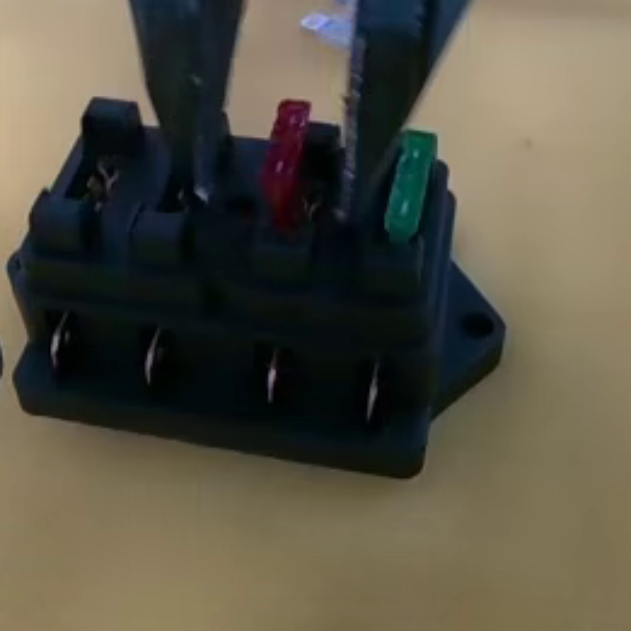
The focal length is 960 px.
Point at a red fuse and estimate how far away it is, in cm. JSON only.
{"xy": [291, 158], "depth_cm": 13.8}
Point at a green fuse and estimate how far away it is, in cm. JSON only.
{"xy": [412, 182], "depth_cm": 13.2}
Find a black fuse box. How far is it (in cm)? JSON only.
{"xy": [235, 346], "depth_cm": 14.7}
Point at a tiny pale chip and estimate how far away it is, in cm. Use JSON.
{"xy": [320, 20], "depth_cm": 21.2}
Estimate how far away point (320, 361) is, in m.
0.14
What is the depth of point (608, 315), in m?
0.16
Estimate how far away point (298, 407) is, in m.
0.15
